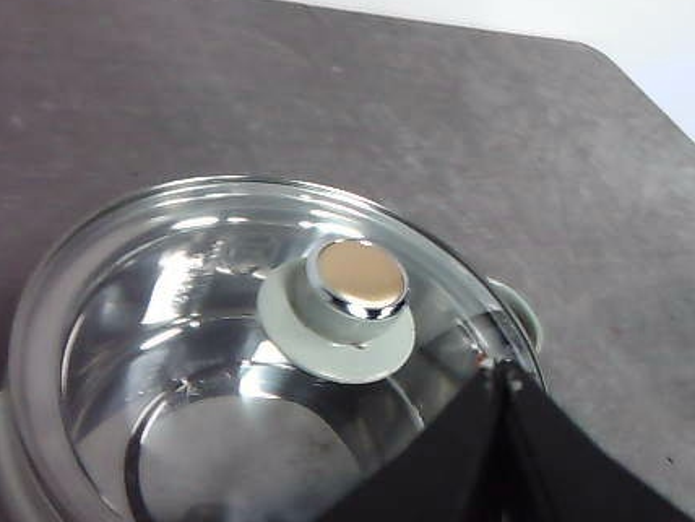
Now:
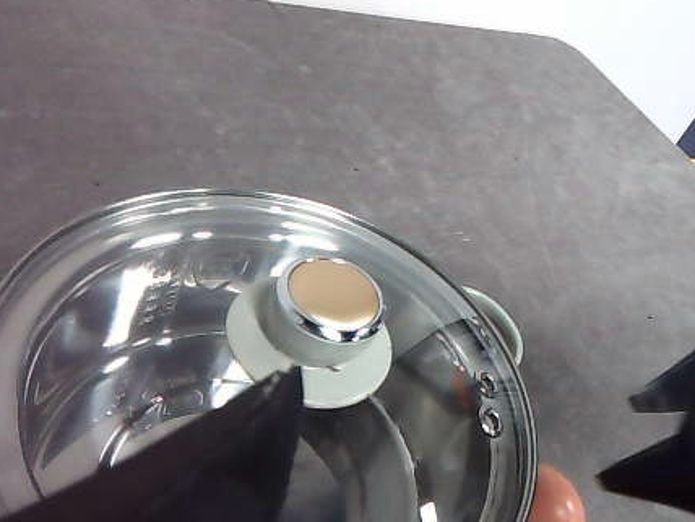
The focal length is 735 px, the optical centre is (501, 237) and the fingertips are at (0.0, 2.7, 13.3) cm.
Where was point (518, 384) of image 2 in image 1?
[539, 375]
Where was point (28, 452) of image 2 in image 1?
[68, 422]
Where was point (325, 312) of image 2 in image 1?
[352, 291]
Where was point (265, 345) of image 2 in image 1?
[294, 322]
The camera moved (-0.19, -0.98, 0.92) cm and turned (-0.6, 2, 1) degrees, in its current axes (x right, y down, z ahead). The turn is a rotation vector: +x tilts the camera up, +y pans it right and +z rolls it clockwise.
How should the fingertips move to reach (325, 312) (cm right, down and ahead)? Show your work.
Same point in image 1: (352, 291)
Lens distortion: small
With the camera's turn undone = (352, 291) rotated by (0.6, -2, -1) degrees = (326, 286)
Shift in y = 286 - 312 = -26 px
Pixels from centre = 286 - 237 = 49 px
Depth = (focal length × move down - pixels from centre × move ahead) / shift = (735 × (-0.98) - 49 × 0.92) / (-26) = (-720.3 - 45.08) / (-26) = -765.38 / (-26) = 29.4 cm
Right of the camera = (x - centre x) × depth / focal length = (325 - 501) × 29.4 / 735 = -7.0 cm
Down from the camera = (y - centre y) × depth / focal length = (312 - 237) × 29.4 / 735 = 3.0 cm
Offset = (right, down, depth) - fingertips = (-7.0, 3.0, 29.4) - (0.0, 2.7, 13.3) = (-7.0, 0.3, 16.1) cm
Is that point where the fingertips would close? no
